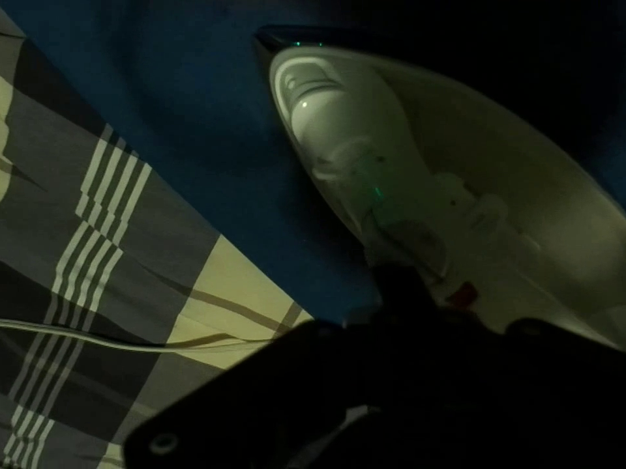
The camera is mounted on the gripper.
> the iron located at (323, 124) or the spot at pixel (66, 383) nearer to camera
the iron located at (323, 124)
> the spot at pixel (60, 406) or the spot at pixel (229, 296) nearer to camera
the spot at pixel (229, 296)
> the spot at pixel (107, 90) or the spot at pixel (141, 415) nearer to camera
the spot at pixel (107, 90)
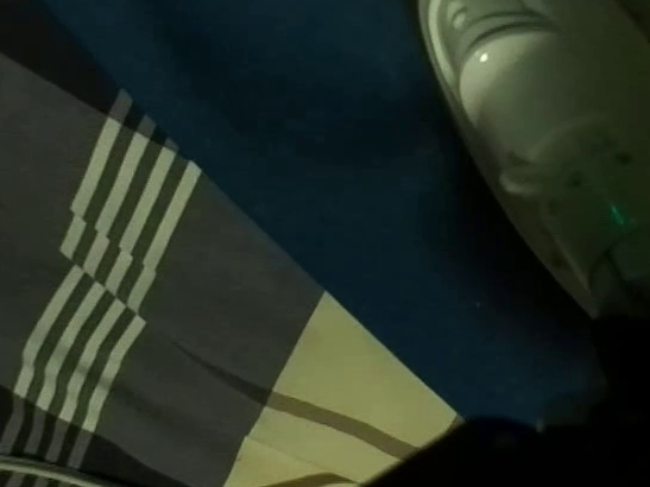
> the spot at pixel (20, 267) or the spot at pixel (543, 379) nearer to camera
the spot at pixel (543, 379)
